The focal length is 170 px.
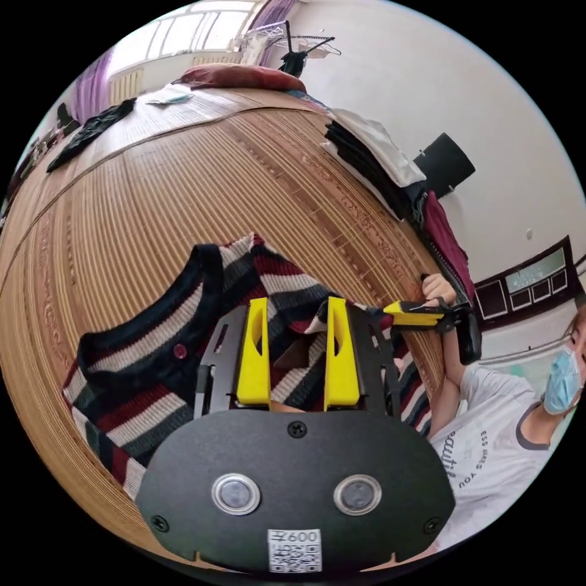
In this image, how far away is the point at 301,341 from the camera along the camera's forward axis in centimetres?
31.2

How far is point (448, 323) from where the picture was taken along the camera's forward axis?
34.9cm

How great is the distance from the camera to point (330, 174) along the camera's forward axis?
452mm

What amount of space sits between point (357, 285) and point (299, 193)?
0.281 m

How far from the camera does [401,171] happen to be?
41.4 centimetres

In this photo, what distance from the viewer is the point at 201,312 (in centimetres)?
25.7

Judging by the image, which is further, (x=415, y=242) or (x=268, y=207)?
(x=415, y=242)

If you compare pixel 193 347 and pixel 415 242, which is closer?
pixel 193 347

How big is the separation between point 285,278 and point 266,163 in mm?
362

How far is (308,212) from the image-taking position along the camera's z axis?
40.4 cm

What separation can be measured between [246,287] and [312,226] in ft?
0.742

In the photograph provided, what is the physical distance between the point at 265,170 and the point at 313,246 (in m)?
0.267

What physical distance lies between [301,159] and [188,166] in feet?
1.097

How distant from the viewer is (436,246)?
0.547 m

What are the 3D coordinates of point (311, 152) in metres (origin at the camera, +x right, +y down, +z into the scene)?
(0.055, -0.500, 0.466)

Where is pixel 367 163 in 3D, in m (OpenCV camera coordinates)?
(0.237, -0.436, 0.430)

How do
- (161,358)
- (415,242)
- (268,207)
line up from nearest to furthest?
(161,358) < (268,207) < (415,242)

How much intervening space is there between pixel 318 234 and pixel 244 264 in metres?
0.201

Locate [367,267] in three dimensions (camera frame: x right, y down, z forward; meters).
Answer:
(0.185, -0.077, 0.415)

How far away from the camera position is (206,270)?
0.270 metres

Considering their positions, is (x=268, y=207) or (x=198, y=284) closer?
(x=198, y=284)

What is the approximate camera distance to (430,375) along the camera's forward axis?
16.85 inches

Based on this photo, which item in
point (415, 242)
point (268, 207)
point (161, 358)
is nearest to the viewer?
point (161, 358)
